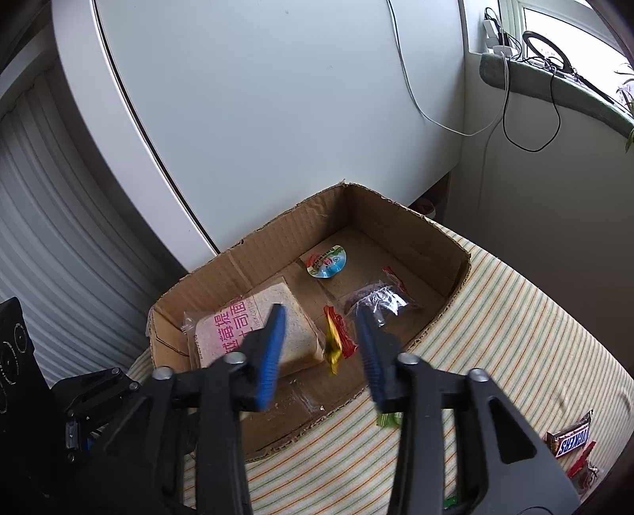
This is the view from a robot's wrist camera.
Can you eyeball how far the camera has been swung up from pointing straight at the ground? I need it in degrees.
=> ~41 degrees.
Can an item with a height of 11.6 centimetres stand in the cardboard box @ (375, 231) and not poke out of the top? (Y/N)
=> N.
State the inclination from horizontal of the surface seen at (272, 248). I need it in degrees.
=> ~81 degrees.
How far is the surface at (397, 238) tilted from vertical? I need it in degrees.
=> ~11 degrees.
